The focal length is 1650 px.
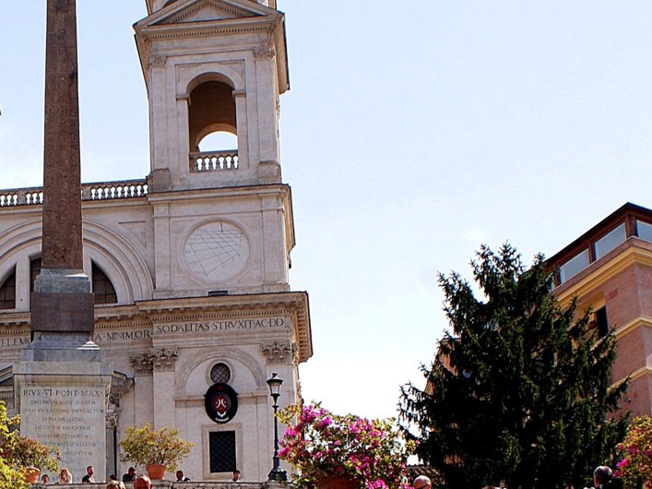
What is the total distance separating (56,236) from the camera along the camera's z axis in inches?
1511

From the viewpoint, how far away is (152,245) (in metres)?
59.6

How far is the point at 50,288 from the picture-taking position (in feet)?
113

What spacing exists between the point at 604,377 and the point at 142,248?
942 inches

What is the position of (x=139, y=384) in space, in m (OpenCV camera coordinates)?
(-6.40, 4.80, 56.44)

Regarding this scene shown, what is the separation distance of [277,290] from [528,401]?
70.1ft

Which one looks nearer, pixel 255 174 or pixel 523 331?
pixel 523 331

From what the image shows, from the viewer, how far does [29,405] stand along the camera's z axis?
3387cm

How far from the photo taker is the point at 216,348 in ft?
185

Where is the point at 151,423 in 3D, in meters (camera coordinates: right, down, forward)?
(-5.87, 6.06, 55.41)

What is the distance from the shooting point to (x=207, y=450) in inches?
2159

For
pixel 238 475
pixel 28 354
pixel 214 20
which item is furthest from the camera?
pixel 214 20

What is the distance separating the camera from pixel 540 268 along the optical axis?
41019mm

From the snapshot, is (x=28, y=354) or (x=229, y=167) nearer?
(x=28, y=354)

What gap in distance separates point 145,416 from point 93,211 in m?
9.06

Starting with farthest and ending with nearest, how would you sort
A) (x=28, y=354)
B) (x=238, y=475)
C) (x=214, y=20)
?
(x=214, y=20)
(x=238, y=475)
(x=28, y=354)

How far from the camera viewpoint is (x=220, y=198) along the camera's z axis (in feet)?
196

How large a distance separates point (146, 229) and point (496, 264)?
886 inches

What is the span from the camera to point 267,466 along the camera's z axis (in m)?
53.6

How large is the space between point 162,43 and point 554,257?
18.2 m

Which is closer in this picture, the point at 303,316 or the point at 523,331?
the point at 523,331

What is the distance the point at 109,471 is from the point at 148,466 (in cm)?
1235

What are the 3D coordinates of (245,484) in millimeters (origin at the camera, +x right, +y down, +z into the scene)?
(-1711, 5158, 35291)
